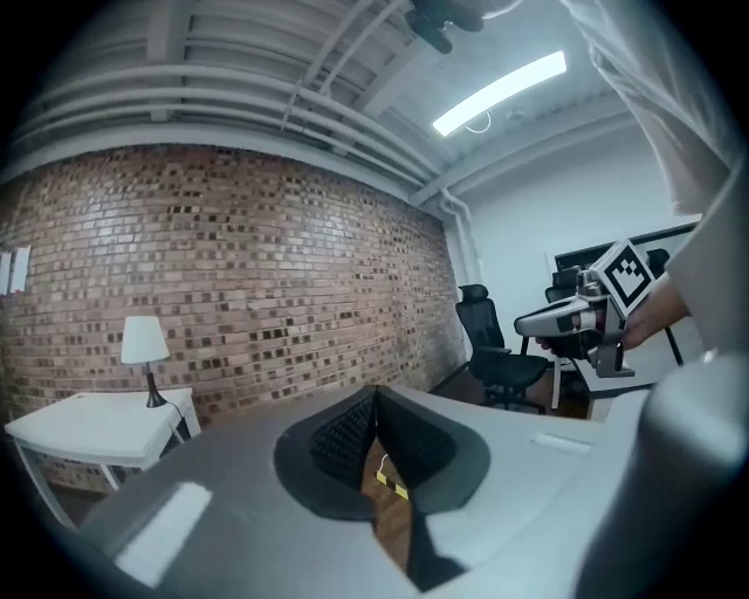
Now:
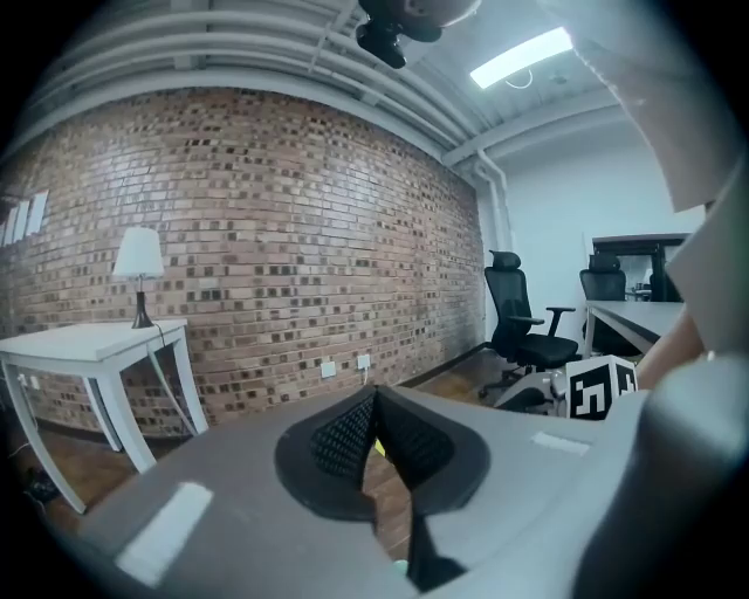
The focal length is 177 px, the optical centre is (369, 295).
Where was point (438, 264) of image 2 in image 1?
[414, 302]
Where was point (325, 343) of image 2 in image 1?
[320, 392]
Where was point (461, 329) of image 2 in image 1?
[443, 355]
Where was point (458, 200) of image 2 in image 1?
[427, 236]
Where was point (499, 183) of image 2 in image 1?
[463, 215]
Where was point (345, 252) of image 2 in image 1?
[329, 307]
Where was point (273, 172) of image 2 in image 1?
[256, 239]
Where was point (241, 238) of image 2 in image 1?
[233, 307]
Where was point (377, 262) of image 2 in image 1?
[359, 312]
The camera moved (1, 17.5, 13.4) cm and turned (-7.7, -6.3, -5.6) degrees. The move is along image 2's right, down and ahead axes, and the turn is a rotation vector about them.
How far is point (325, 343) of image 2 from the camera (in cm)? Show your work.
In image 1: (320, 392)
Lens distortion: too large to triangulate
Depth by eye ≈ 99.8 cm
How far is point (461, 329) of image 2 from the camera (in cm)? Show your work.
In image 1: (443, 355)
Lens distortion: too large to triangulate
Depth by eye ≈ 177.9 cm
